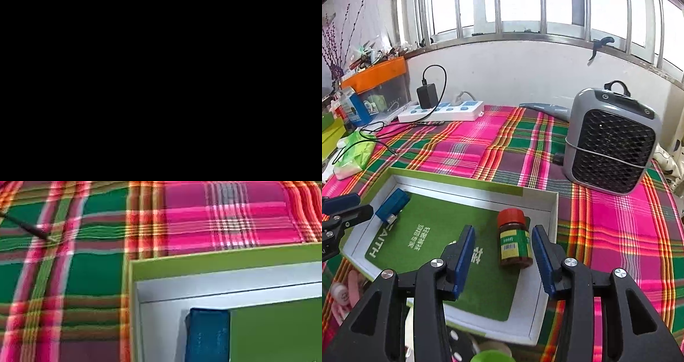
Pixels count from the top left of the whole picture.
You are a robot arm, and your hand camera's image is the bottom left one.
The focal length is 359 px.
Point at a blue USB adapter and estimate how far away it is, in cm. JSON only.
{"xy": [205, 354], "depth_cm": 17.1}
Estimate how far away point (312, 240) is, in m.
0.26
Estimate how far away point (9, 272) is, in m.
0.23
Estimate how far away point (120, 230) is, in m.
0.25
